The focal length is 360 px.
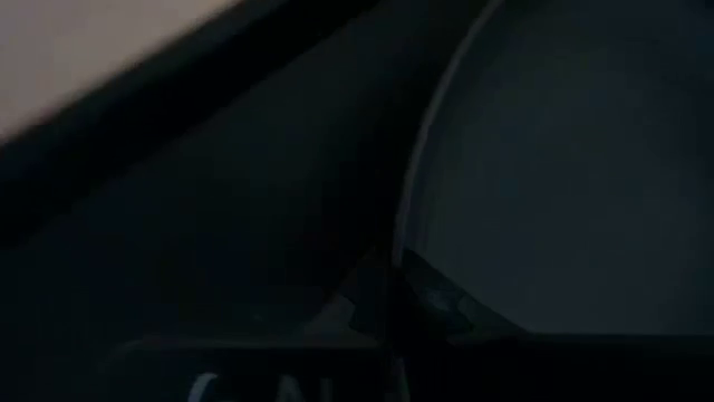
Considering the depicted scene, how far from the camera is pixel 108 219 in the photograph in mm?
119

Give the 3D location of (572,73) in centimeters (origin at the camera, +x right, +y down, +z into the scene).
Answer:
(8.0, -4.9, 13.4)

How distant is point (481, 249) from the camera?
0.411 feet

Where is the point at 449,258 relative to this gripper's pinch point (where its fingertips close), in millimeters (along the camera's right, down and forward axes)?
(20, -1, 11)

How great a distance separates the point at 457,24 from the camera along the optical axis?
166 mm

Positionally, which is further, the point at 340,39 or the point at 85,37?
the point at 340,39

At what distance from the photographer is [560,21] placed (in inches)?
5.04

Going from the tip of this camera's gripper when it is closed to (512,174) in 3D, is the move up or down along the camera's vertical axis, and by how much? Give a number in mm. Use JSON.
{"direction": "up", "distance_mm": 30}

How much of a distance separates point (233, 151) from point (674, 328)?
20.0 cm

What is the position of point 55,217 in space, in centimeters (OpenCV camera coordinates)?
(-9.7, 0.4, 11.4)

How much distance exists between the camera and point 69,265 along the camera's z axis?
0.116 meters

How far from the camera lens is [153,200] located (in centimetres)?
12.3

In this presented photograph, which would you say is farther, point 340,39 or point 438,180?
point 340,39

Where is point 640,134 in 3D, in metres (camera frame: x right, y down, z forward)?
(0.116, -0.029, 0.147)

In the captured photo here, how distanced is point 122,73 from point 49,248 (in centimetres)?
6.1

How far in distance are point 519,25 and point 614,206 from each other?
0.082 m

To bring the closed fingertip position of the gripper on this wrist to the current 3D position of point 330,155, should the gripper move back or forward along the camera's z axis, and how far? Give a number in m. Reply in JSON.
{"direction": "forward", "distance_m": 0.035}

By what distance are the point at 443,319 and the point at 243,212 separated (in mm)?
92

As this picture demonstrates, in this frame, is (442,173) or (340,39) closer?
(442,173)

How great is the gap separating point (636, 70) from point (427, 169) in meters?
0.101

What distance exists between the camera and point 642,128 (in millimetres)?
147

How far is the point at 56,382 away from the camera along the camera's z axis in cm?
11.6

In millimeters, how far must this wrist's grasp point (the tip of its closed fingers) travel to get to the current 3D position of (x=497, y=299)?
45

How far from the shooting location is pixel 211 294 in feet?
0.427

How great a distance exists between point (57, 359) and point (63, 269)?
0.029 m
